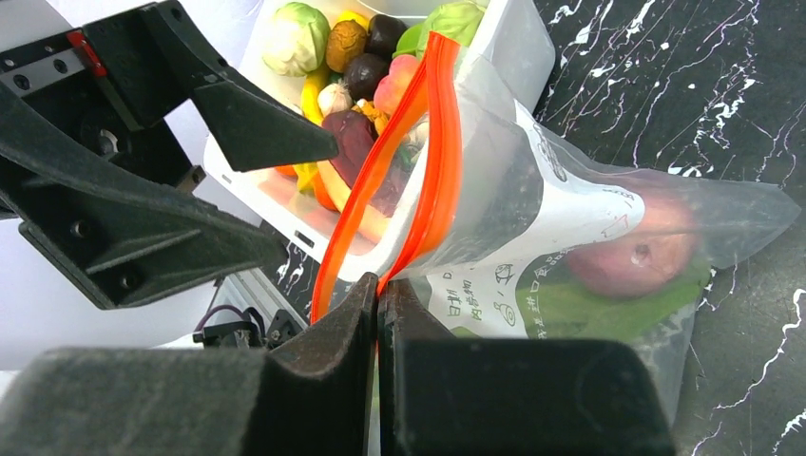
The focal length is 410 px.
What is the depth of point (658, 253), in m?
0.303
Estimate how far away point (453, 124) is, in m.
0.133
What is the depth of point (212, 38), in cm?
60.9
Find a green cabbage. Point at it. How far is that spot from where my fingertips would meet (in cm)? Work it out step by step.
Where the fingertips would meet: pixel (380, 279), depth ~ 14.9 cm
Green cabbage: pixel (297, 26), depth ~ 51.8 cm
Forward = object depth - fingertip depth = 51.8 - 14.9 = 36.9 cm
Right of the fingertips ~ -12.5 cm
Down from the fingertips ~ -27.8 cm
Distance = sqrt(forward**2 + right**2 + down**2) = sqrt(36.9**2 + (-12.5)**2 + (-27.8)**2) = 47.9 cm
